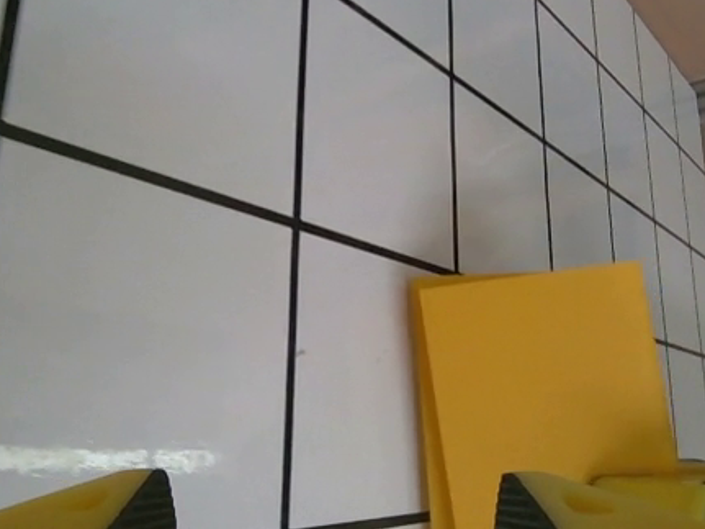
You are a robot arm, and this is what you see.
The spot at [596, 402] sits twenty-five centimetres from the camera.
The range from the camera to the spot at [422, 393] is twenty-five centimetres.
The straight-line distance between the spot at [630, 18] and the spot at [422, 393] is forty-six centimetres.
